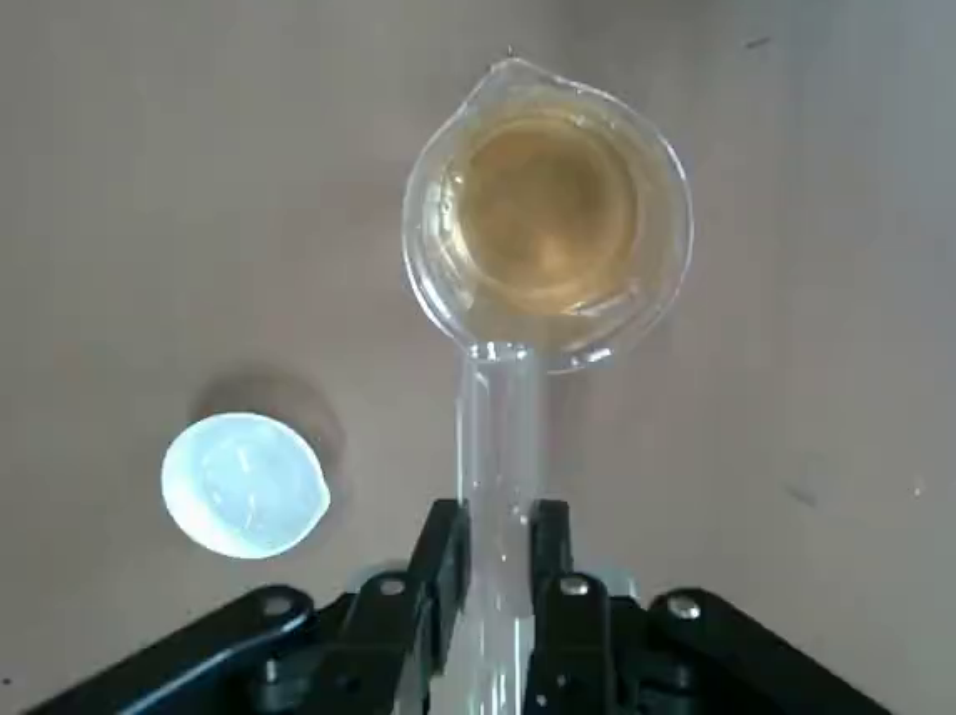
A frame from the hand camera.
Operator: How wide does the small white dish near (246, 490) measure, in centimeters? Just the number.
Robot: 6.7
